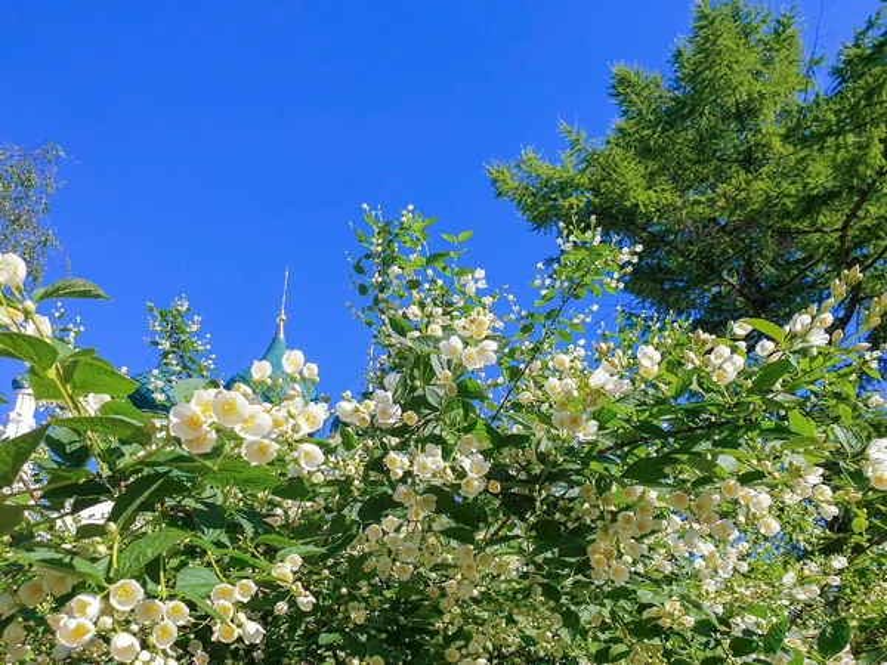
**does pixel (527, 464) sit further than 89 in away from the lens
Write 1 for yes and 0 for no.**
0

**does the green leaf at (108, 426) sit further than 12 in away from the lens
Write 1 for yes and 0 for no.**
1

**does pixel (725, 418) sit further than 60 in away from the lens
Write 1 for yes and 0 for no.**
0

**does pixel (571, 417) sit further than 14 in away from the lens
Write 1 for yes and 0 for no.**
1

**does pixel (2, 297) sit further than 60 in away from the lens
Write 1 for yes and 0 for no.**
0

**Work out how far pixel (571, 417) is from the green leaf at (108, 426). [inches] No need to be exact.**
16 in

